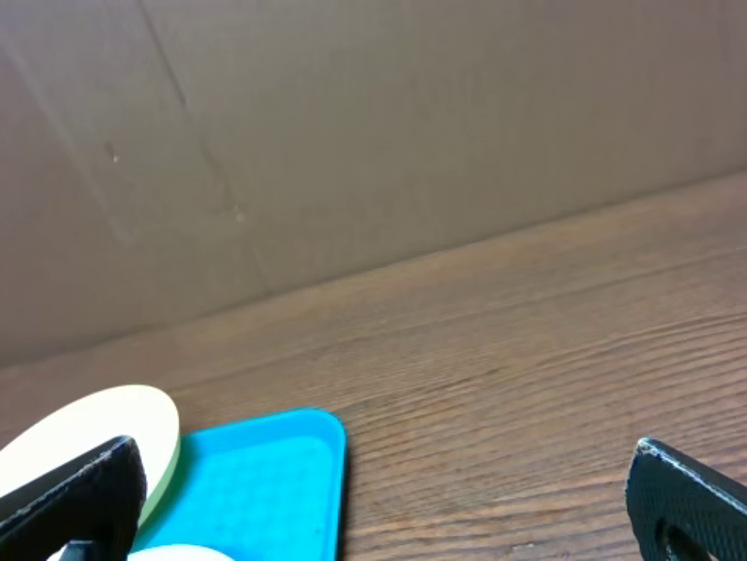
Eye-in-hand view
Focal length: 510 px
[request] Right or left: which way to slide the gripper toward the white plate at <129, 410>?
[reply] Left
[request] Along the approach vector, what's the offset from the TCP to the white plate at <129, 410> (cm)?
[reply] Approx. 27.2 cm
